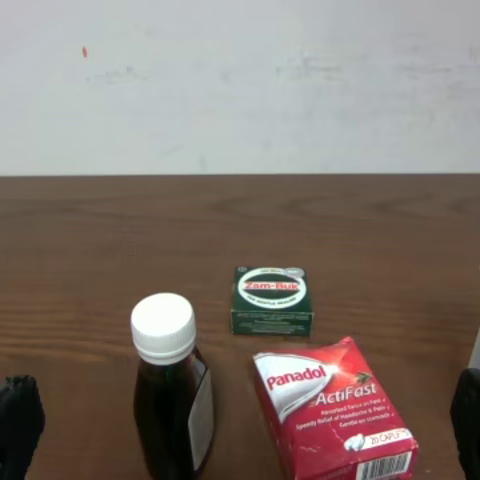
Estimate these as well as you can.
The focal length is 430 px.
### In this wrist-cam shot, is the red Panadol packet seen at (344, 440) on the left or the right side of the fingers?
right

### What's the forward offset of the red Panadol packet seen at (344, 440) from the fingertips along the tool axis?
3.4 inches

